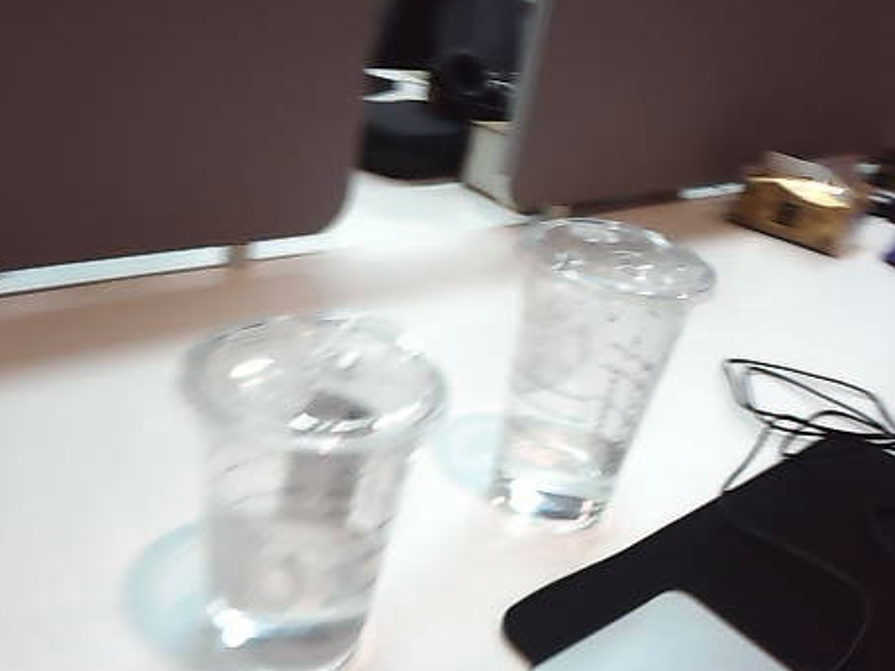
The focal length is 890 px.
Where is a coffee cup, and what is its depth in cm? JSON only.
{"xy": [313, 493], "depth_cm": 30.7}
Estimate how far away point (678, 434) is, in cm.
60.4
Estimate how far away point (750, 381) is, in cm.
70.7
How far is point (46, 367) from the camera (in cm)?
53.9
